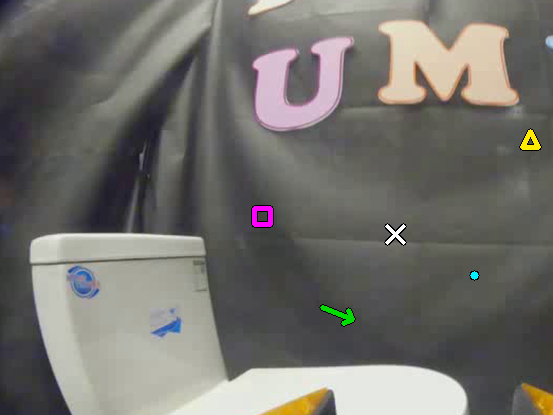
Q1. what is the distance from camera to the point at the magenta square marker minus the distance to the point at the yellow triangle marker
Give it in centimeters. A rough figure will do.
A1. Measured from the camera, the point at the magenta square marker sits behind the point at the yellow triangle marker by 26 cm.

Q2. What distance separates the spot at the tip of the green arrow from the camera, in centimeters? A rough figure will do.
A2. Relative to the camera, the spot at the tip of the green arrow sits at a depth of 77 cm.

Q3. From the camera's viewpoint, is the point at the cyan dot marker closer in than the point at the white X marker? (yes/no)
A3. yes

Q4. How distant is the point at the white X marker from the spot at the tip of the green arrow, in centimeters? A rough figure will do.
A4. The segment joining the spot at the tip of the green arrow and the point at the white X marker has a length of 26 cm.

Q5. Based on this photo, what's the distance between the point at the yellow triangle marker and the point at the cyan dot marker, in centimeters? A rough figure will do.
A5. Going straight from the point at the yellow triangle marker to the point at the cyan dot marker covers 42 cm.

